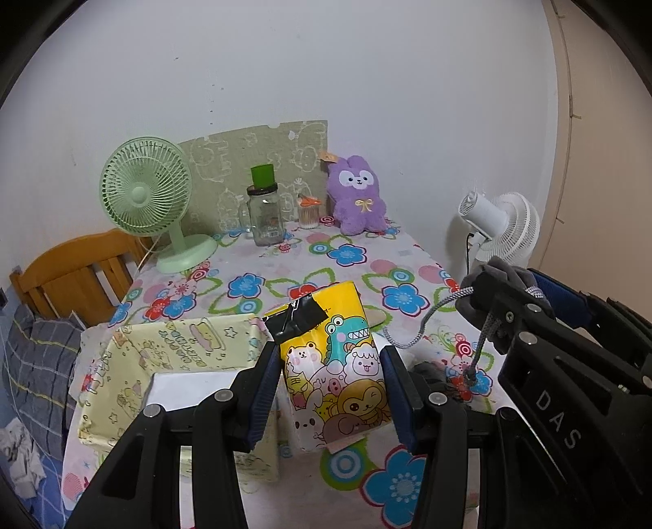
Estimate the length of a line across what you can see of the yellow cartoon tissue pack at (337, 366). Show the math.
Physical size ~ 4.4 cm
Edges: (284, 378), (379, 357)
Apparent size = sqrt((379 - 284)**2 + (378 - 357)**2) = 97 px
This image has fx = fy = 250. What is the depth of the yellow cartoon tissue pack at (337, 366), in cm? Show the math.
Depth = focal length * physical size / apparent size = 250 * 4.4 / 97 = 11.3 cm
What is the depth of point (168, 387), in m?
0.263
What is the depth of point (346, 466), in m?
0.202
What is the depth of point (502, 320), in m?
0.094
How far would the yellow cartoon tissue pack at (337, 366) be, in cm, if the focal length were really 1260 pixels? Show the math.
Depth = focal length * physical size / apparent size = 1260 * 4.4 / 97 = 57.2 cm
